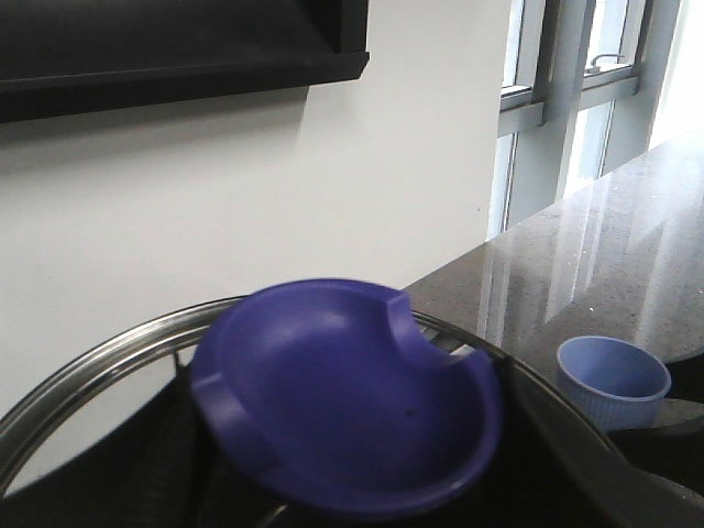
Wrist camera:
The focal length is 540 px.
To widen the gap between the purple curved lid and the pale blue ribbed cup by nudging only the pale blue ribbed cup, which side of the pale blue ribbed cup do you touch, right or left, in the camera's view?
left

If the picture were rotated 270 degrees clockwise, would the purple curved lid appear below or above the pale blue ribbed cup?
below

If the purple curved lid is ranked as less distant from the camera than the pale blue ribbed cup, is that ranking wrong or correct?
correct

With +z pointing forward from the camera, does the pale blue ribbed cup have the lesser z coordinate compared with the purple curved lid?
no

